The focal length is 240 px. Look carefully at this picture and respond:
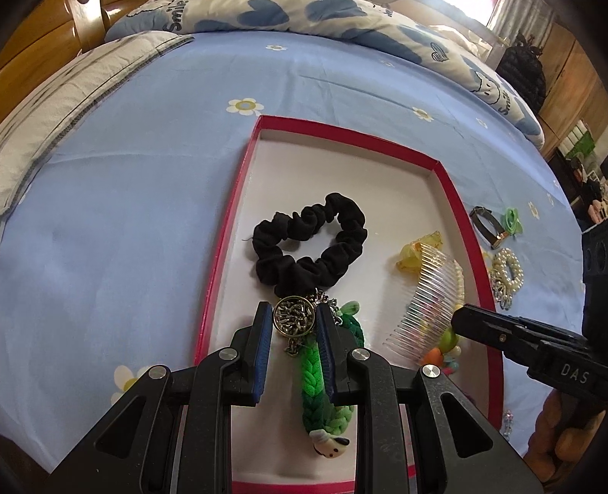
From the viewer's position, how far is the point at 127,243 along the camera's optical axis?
0.138 metres

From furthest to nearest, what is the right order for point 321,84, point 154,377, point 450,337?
point 321,84, point 450,337, point 154,377

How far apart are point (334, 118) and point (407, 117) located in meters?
0.155

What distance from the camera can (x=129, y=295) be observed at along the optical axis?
0.121 metres

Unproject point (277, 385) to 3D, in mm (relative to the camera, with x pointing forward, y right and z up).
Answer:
(116, -14, -78)

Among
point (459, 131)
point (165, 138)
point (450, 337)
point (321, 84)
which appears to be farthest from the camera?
point (459, 131)

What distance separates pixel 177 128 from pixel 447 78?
2.856 ft

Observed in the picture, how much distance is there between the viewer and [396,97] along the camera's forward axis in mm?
358

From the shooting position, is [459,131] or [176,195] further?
[459,131]

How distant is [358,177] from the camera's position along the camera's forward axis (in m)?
0.217

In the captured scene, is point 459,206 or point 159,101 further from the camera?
point 159,101

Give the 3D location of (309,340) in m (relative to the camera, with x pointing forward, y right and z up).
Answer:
(0.125, 0.003, -0.052)

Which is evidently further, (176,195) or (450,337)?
(176,195)

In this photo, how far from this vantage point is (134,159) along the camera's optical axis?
17.8 cm

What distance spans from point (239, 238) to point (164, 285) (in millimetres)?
61

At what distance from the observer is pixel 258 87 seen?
0.276m

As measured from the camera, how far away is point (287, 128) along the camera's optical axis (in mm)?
216

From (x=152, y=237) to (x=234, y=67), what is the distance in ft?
1.119

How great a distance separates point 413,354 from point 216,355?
125mm

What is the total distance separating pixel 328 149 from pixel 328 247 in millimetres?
117

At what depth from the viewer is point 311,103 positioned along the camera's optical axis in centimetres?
27.5

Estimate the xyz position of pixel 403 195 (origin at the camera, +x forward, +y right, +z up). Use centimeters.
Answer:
(22.1, 10.1, 5.2)

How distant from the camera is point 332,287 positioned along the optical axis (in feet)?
0.510
